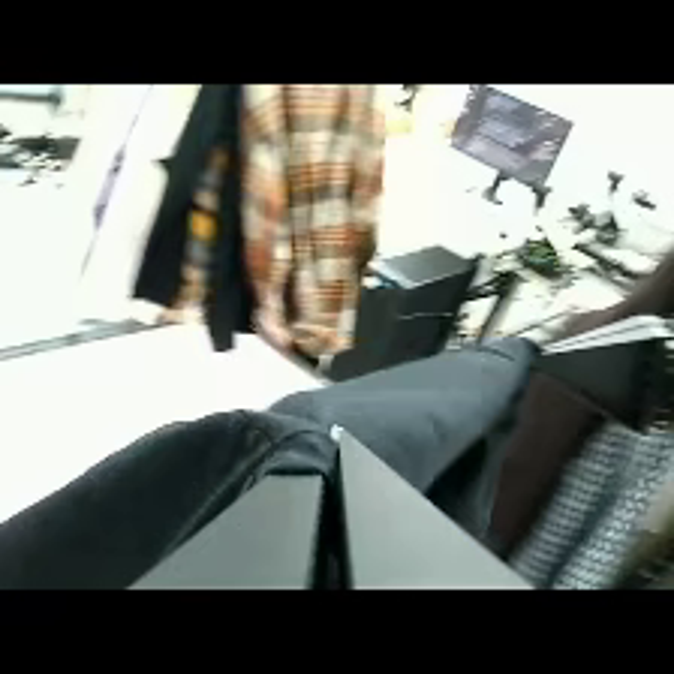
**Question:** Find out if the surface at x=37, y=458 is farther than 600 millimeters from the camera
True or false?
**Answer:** True.

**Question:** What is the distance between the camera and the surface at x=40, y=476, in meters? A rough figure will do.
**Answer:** The depth is 0.93 meters.

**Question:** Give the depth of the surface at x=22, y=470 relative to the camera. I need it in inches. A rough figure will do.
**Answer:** Roughly 37 inches from the viewpoint.

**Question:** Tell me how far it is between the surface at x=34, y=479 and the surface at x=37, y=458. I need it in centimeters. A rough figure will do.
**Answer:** About 4 centimeters apart.

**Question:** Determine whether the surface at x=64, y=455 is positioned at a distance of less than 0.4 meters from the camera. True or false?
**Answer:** False.

